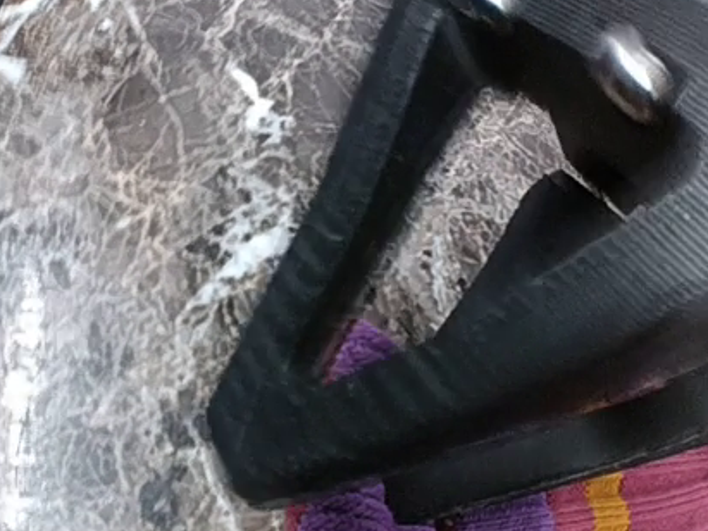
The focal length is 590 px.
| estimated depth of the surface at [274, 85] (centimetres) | 16 |
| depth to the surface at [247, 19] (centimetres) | 17 |
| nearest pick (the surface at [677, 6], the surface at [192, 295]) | surface at [677, 6] |
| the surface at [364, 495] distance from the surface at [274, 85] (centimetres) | 11 |
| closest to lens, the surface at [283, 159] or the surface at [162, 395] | surface at [162, 395] |
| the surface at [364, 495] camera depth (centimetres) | 10 |
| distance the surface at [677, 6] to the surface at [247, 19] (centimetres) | 15 |
